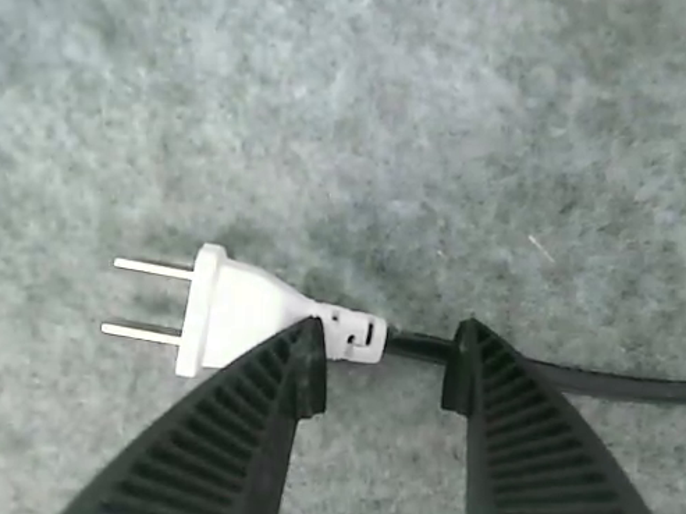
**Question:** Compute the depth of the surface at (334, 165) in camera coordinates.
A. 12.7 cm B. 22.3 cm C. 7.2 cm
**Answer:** A

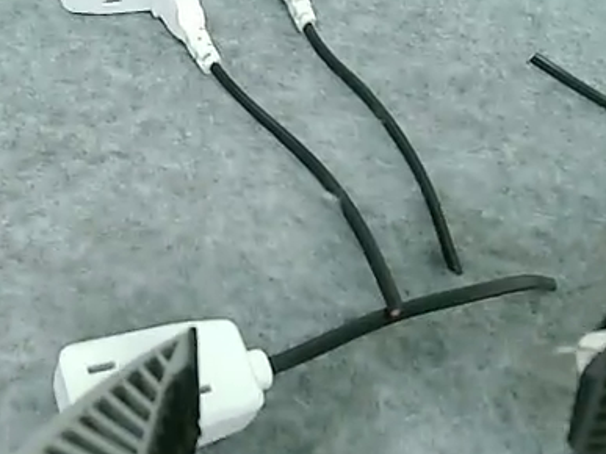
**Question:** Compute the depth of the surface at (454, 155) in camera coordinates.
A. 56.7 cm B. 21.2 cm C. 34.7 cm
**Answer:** B

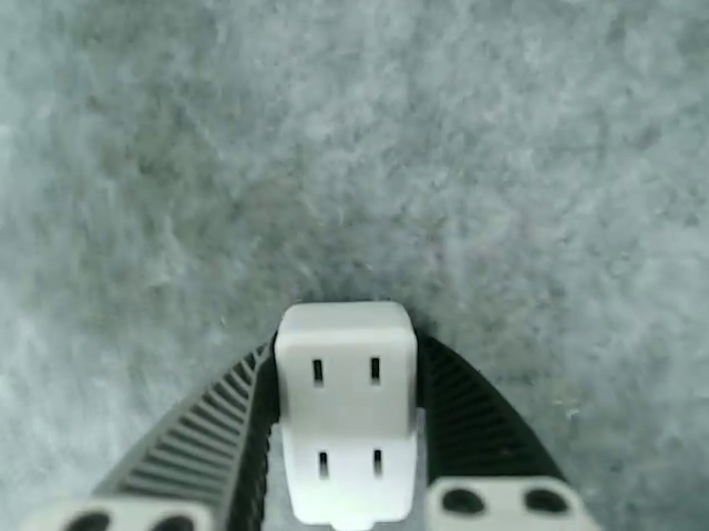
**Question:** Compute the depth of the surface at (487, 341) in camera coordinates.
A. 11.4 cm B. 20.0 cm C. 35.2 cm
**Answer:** A

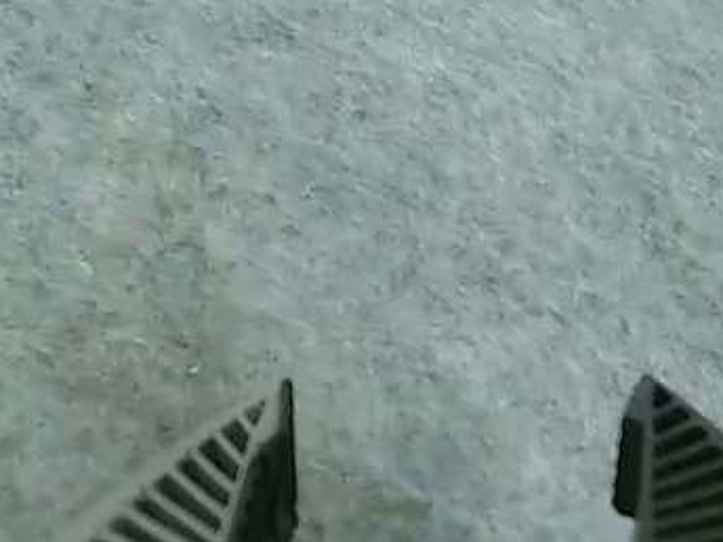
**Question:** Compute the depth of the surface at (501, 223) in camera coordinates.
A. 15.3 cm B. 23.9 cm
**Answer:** B

